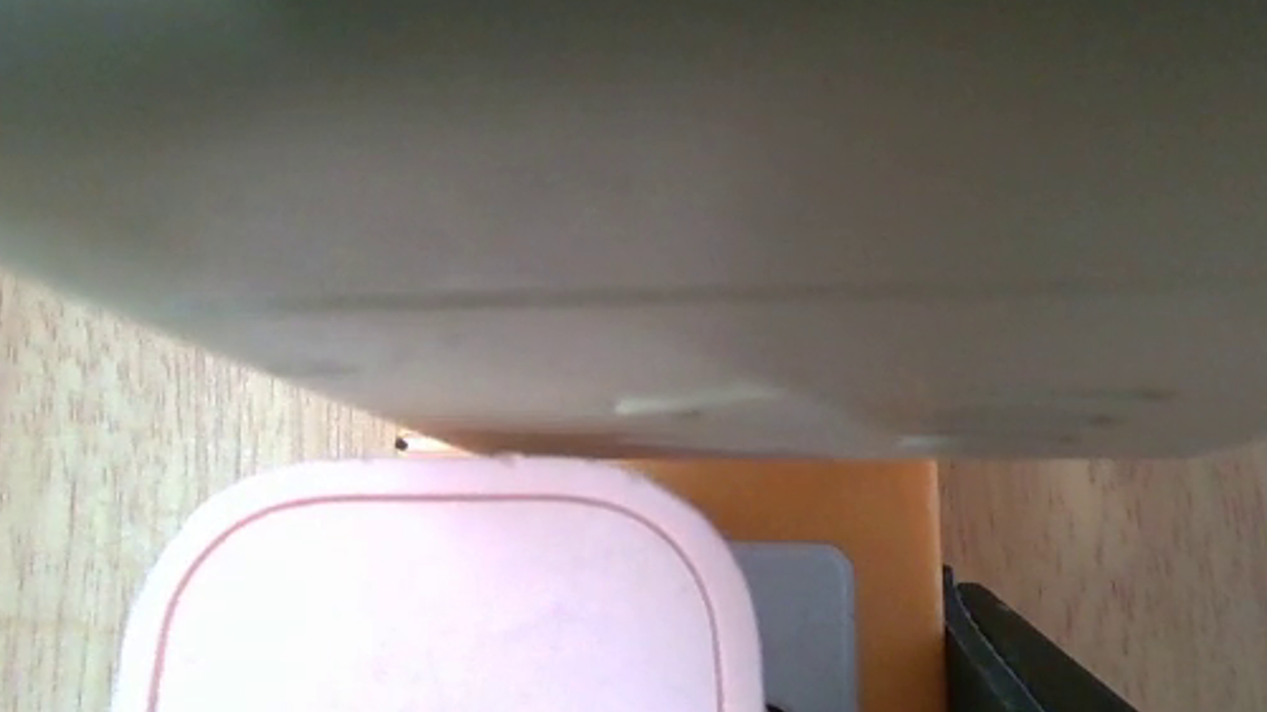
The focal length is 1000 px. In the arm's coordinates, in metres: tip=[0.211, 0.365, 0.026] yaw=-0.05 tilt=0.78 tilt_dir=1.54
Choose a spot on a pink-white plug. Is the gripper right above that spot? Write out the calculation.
Pink-white plug: at (424, 675)
Going straight down, the gripper lands at: (650, 642)
Gap right in the picture: about -0.009 m
Gap up in the picture: about 0.000 m
Picture right, in the arm's axes = (cos(yaw), sin(yaw)) = (cos(-0.05), sin(-0.05)) = (0.999, -0.050)
Picture up, in the arm's axes = (-sin(yaw), cos(yaw)) = (0.050, 0.999)
Move = gap right * picture right + gap up * picture up = -0.009 * (0.999, -0.050) + 0.000 * (0.050, 0.999) = (-0.009, 0.000) m
Target = tip + move = (0.211, 0.365) + (-0.009, 0.000) = (0.202, 0.365) m
Length of the move = sqrt((-0.009)^2 + 0.000^2) = 0.009 m
Lined up (within 0.02 m)? 0.009 < 0.02, so yes
